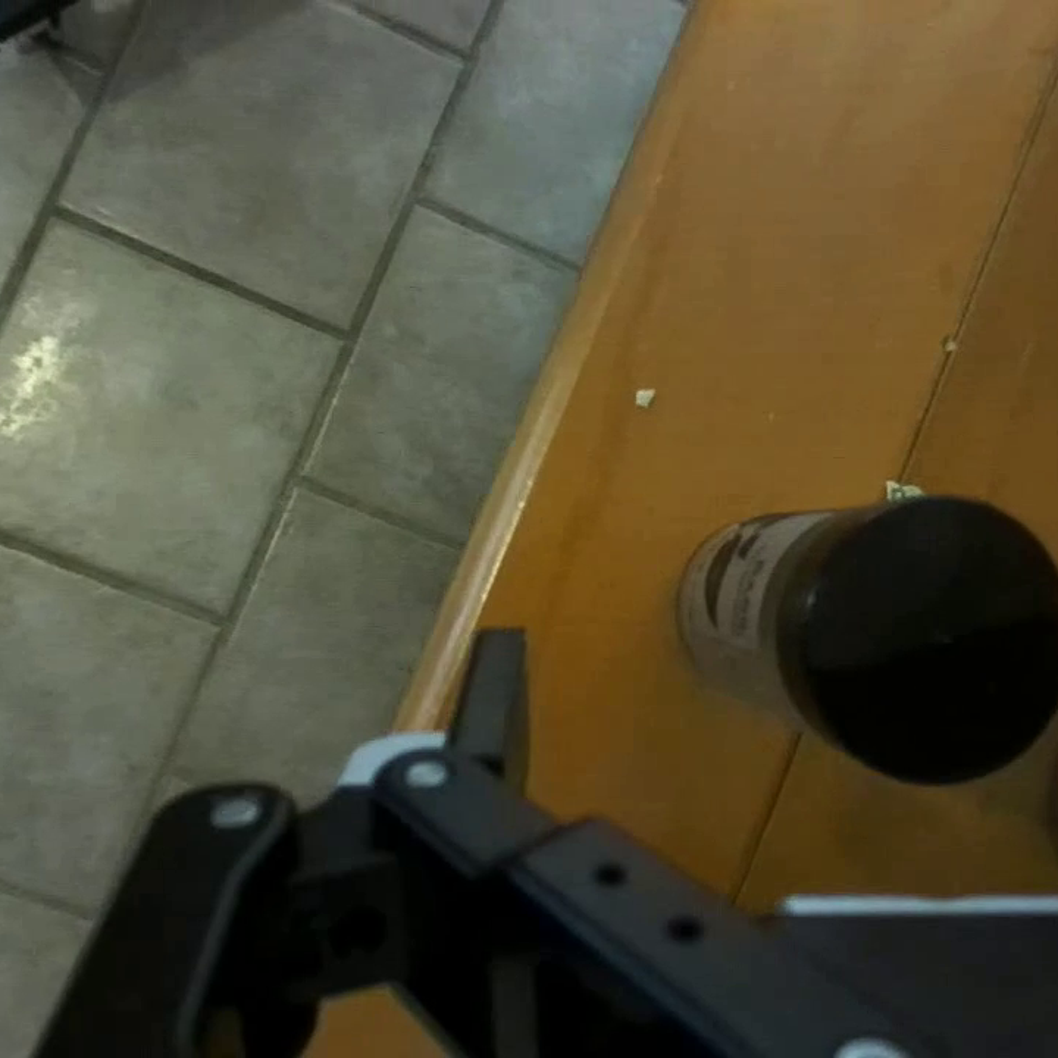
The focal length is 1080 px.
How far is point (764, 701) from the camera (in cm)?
18.7
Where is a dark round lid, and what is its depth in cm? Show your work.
Pixel: (933, 651)
Endpoints: (891, 774), (981, 502)
Size in the image = √((981 - 891)² + (774 - 502)²) = 287 px
Actual size ≈ 4.0 cm
Depth = focal length × actual size / size in the image = 1080 × 4.0 / 287 = 15.1 cm
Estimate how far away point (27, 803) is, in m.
1.01
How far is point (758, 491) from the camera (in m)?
0.25
